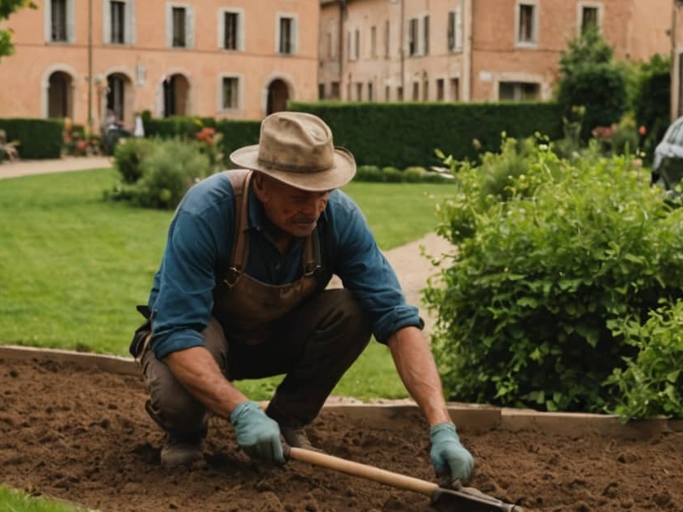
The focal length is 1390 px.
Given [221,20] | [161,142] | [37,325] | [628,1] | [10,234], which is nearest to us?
[37,325]

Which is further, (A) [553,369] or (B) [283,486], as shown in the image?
(A) [553,369]

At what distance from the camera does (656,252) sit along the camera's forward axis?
615 centimetres

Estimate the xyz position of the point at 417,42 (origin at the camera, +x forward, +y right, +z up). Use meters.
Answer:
(57.58, 3.15, 8.85)

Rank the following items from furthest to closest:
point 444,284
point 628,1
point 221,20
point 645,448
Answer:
1. point 221,20
2. point 628,1
3. point 444,284
4. point 645,448

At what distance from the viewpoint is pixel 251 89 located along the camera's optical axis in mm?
66267

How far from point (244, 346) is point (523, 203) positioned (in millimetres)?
1817

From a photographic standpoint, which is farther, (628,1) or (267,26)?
(267,26)

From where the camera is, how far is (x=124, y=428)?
5973 mm

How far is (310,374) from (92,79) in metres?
58.0

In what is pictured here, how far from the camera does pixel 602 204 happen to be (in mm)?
6366

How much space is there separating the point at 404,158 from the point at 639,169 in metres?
32.4

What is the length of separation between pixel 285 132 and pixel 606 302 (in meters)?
1.96

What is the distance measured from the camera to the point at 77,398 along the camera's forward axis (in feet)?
21.8

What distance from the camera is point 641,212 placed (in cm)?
630

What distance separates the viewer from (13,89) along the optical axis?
197 ft

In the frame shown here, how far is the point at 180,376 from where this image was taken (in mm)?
4832

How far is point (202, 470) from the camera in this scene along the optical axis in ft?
16.9

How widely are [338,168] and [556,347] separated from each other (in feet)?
5.61

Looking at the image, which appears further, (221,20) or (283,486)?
(221,20)

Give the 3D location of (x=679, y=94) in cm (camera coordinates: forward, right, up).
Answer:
(3149, 780, 374)

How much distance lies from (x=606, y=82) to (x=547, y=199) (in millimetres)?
31650

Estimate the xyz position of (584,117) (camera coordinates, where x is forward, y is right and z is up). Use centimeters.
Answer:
(3718, 659, 376)
